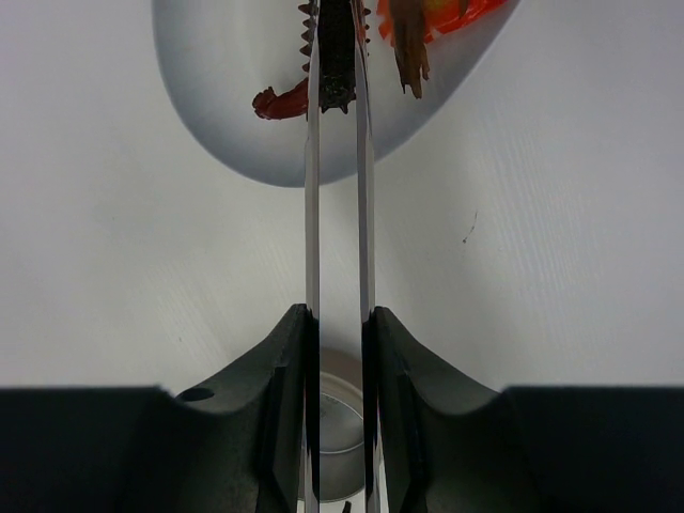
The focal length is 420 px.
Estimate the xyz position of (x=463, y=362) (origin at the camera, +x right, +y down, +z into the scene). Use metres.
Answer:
(0.092, 0.080, 0.327)

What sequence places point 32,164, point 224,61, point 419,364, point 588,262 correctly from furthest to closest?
1. point 32,164
2. point 588,262
3. point 224,61
4. point 419,364

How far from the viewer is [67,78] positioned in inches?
11.58

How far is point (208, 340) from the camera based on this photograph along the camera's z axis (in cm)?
35.4

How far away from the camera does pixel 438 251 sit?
0.982ft

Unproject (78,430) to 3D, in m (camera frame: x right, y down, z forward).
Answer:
(-0.021, 0.013, 0.032)

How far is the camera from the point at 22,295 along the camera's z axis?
36.6 cm

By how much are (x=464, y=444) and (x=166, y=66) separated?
27.5 centimetres

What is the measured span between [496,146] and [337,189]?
10.9 centimetres

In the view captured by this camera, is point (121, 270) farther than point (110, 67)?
Yes

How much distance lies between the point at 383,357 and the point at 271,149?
0.200 meters

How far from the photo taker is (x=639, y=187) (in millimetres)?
265

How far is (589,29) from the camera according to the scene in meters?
0.240

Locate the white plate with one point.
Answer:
[215, 107]

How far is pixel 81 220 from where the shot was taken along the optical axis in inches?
13.08

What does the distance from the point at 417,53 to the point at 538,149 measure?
10.0 cm

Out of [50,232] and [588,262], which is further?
[50,232]

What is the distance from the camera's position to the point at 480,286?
0.304 m
